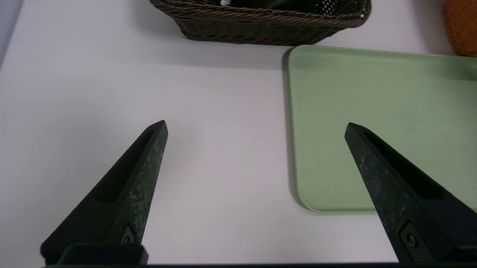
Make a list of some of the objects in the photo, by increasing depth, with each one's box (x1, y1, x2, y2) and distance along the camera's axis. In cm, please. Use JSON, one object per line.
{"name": "dark brown wicker basket", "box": [150, 0, 371, 45], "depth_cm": 32.3}
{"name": "green tray", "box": [288, 45, 477, 213], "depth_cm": 39.6}

